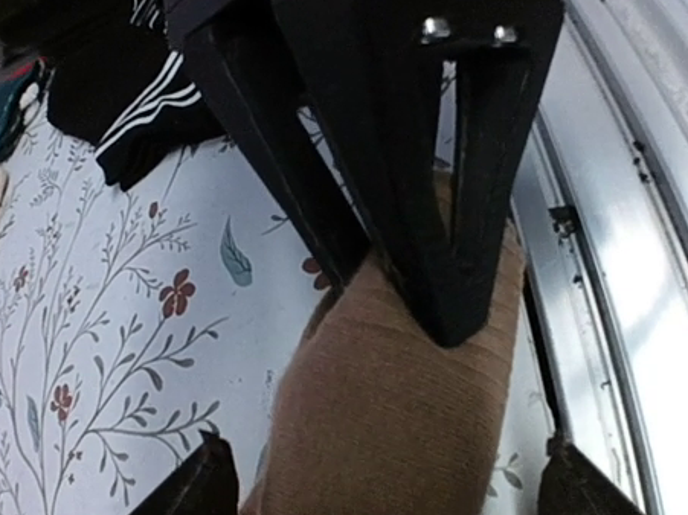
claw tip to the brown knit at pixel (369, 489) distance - 13 millimeters
